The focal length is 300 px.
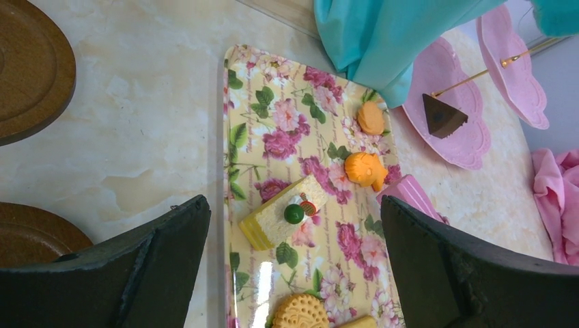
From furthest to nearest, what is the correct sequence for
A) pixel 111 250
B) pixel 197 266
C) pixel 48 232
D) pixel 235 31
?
pixel 235 31
pixel 48 232
pixel 197 266
pixel 111 250

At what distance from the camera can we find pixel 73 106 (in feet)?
0.64

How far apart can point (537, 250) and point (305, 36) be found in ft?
1.80

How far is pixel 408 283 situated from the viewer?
0.367 ft

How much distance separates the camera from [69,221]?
0.573 feet

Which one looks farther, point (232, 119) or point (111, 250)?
point (232, 119)

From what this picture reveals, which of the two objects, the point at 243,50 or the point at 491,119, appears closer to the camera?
the point at 243,50

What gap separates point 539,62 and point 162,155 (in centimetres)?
92.9

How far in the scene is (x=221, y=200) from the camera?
22.9 cm

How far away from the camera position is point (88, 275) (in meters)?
0.06

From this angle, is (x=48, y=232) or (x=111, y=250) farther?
(x=48, y=232)

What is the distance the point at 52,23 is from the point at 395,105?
13.56 inches

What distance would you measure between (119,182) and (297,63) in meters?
0.20

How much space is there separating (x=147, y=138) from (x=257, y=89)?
0.11 meters

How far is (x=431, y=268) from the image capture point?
0.09 metres

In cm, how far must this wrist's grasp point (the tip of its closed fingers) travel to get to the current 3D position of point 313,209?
7.1

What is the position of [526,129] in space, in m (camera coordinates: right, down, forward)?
(0.590, -0.087, 0.739)

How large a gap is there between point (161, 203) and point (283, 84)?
0.545 feet

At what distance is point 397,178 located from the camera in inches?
13.48

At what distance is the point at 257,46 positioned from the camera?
0.30 meters

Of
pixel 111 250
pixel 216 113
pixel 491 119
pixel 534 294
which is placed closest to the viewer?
pixel 534 294

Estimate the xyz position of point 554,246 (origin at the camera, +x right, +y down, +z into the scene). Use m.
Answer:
(0.501, 0.159, 0.562)

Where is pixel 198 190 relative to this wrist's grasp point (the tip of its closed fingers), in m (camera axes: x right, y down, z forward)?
(-0.073, 0.001, 0.074)

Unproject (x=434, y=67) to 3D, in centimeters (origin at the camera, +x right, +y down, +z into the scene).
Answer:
(24.5, -16.7, 51.0)

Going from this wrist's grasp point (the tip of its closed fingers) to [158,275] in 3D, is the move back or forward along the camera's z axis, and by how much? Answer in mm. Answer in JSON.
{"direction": "back", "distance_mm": 55}

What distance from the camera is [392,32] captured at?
267 mm

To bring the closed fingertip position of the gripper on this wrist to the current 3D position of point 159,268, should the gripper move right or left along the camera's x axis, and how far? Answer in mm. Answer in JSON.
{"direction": "left", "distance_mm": 44}
